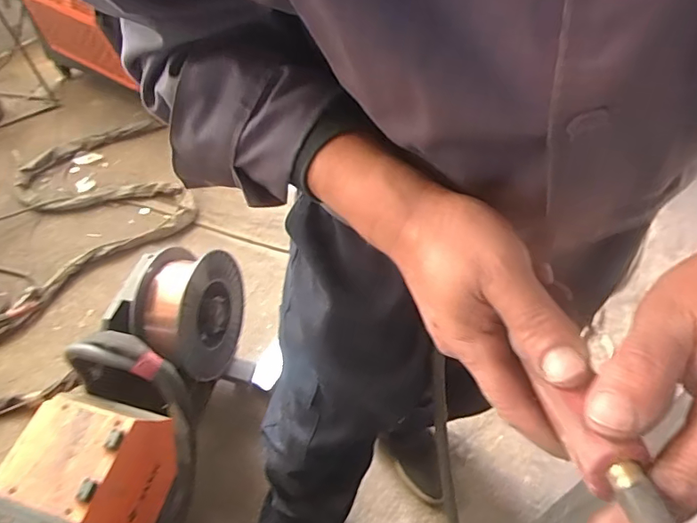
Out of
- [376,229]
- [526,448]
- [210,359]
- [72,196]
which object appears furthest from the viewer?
[72,196]

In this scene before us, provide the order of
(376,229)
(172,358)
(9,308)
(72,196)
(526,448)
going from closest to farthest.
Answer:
(376,229) < (172,358) < (526,448) < (9,308) < (72,196)

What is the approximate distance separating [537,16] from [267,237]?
55.04 inches

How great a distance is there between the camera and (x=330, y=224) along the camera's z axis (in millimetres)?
499

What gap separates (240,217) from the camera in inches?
62.31

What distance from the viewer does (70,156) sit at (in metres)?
1.841

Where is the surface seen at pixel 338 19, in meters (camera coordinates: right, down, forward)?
(-0.005, -0.101, 0.214)

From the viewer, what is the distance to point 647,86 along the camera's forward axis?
22.1 cm

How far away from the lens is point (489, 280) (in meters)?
0.250

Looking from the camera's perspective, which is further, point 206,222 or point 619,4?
point 206,222

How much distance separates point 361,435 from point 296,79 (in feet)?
1.607

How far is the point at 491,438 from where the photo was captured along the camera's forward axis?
117.5cm

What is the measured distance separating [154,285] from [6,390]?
2.148 ft

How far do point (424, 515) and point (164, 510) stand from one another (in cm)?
53.1

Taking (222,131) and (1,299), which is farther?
(1,299)

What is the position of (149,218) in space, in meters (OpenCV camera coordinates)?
(-0.659, -0.143, 1.620)

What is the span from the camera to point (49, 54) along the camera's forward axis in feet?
7.638

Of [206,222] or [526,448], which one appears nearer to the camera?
[526,448]

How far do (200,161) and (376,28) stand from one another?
0.179 m

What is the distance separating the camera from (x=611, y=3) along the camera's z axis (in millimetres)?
181

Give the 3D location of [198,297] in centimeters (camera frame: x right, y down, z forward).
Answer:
(-29.2, 7.0, 96.1)

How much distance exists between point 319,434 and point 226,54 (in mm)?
510

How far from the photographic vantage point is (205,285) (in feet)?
3.196
